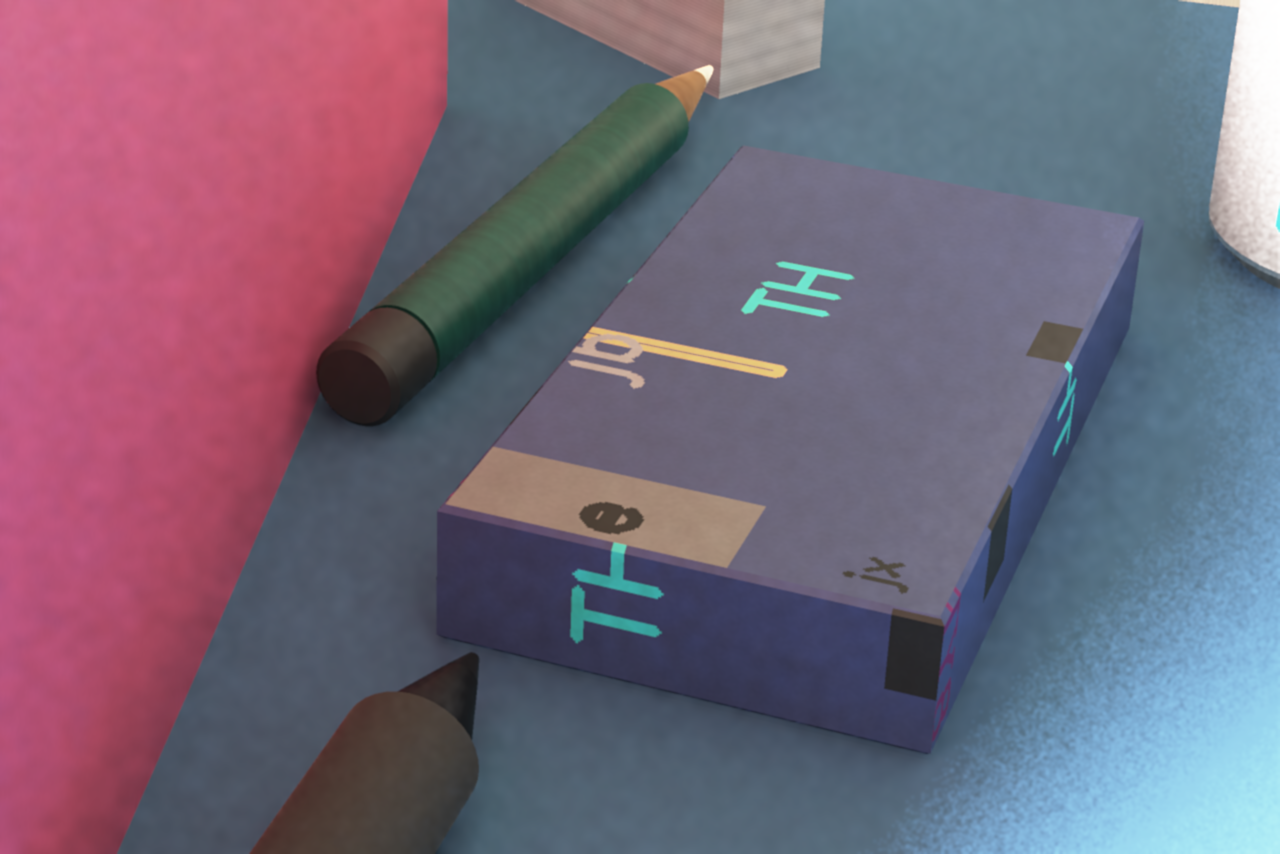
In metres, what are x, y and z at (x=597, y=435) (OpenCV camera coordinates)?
(-0.006, 0.001, 0.378)

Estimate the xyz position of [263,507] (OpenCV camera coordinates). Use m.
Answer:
(-0.052, 0.011, 0.394)

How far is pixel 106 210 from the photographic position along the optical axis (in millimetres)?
302

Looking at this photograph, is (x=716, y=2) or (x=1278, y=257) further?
(x=716, y=2)

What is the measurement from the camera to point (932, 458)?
37.6 cm

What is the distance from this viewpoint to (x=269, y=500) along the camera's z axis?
39.8 cm

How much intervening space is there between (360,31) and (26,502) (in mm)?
167

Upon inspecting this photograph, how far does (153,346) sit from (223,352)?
35 millimetres

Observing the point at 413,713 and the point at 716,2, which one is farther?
the point at 716,2

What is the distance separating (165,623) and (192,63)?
0.222 feet

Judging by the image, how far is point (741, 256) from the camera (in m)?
0.43

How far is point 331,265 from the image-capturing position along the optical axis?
0.43 meters

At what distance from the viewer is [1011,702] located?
1.194 feet

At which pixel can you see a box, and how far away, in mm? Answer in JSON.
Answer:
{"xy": [798, 447], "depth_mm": 377}

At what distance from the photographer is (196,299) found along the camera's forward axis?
345 mm

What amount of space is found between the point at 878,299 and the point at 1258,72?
86mm

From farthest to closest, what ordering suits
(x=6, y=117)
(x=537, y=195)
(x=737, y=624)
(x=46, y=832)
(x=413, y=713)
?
1. (x=537, y=195)
2. (x=737, y=624)
3. (x=413, y=713)
4. (x=46, y=832)
5. (x=6, y=117)

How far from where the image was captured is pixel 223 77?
0.35 metres
